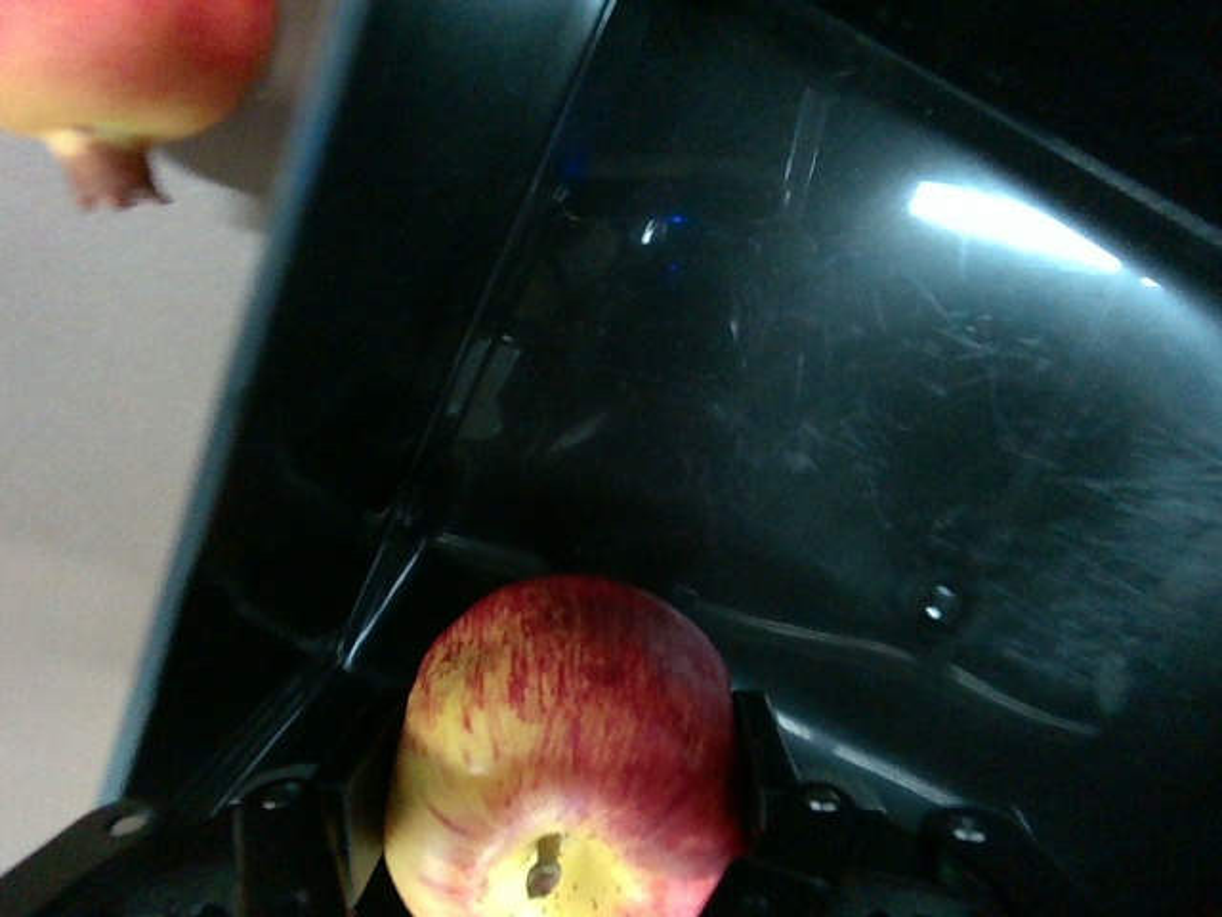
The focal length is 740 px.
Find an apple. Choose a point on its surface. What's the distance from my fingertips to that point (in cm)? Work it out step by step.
Where the fingertips would meet: pixel (570, 746), depth ≈ 16.4 cm
Apple: pixel (566, 782), depth ≈ 12.2 cm
Forward = object depth − fingertip depth = 12.2 − 16.4 = -4.2 cm
Right of the fingertips ≈ 0.2 cm
Down from the fingertips ≈ -1.0 cm
Straight-line distance = √(forward² + right² + down²) = √((-4.2)² + 0.2² + (-1.0)²) = 4.3 cm
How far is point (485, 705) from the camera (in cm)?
12.6
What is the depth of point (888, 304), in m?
0.181
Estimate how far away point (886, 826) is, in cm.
11.4
